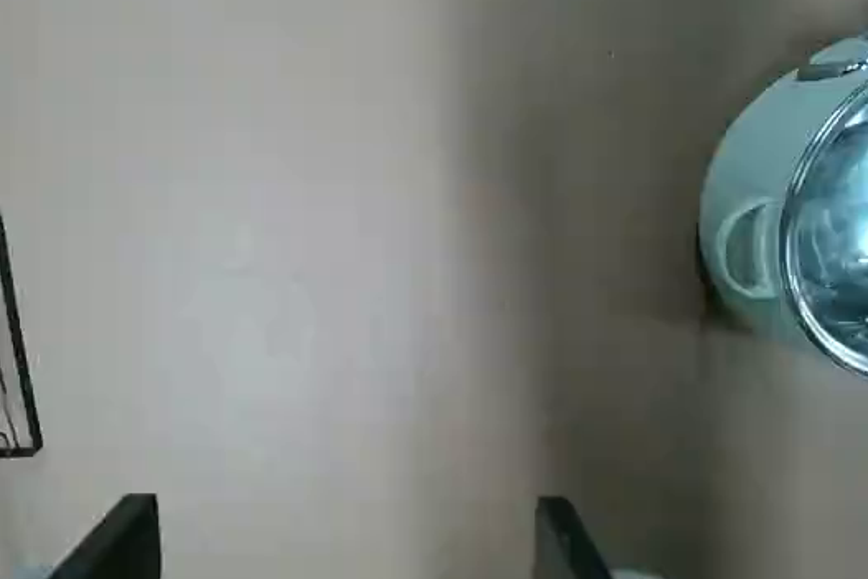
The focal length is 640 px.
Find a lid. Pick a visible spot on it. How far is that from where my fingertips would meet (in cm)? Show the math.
Where the fingertips would meet: pixel (351, 505), depth ≈ 15.6 cm
Lid: pixel (847, 215), depth ≈ 53.5 cm
Forward = object depth - fingertip depth = 53.5 - 15.6 = 37.9 cm
Right of the fingertips ≈ 39.8 cm
Down from the fingertips ≈ -12.0 cm
Straight-line distance = √(forward² + right² + down²) = √(37.9² + 39.8² + (-12.0)²) = 56.3 cm
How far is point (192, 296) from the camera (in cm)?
57.6
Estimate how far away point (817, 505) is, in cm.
61.8
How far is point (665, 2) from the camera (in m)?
0.519
